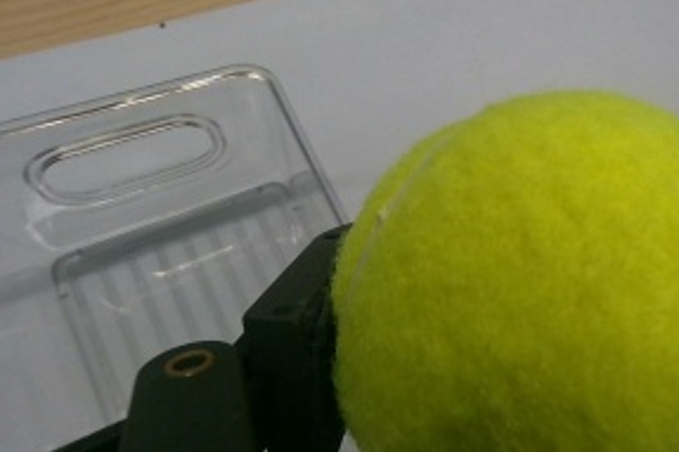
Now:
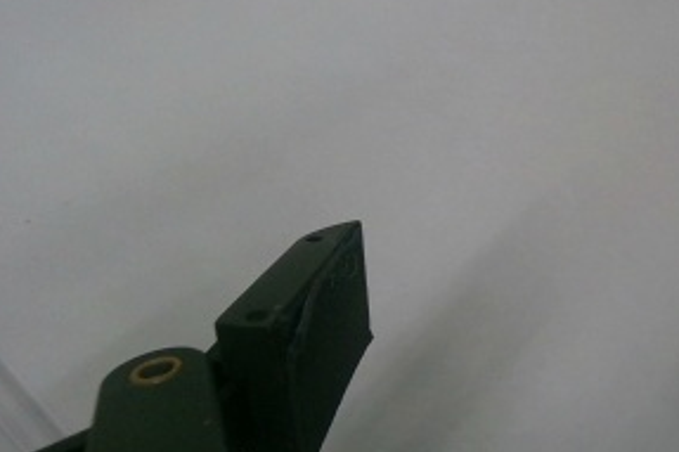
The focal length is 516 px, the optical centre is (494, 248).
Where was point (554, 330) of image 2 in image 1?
out of view
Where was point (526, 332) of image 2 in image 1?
out of view
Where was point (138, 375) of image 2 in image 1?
on the gripper
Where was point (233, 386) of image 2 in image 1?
on the gripper
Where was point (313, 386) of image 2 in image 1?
on the gripper
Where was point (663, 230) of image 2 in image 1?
out of view
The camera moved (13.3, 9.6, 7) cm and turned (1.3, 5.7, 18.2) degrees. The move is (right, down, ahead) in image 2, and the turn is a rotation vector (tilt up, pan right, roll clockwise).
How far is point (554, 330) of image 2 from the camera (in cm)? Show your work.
In image 1: out of view, so can't triangulate
Depth ~ 15.6 cm
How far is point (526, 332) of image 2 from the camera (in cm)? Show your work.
In image 1: out of view, so can't triangulate
Depth ~ 15.4 cm
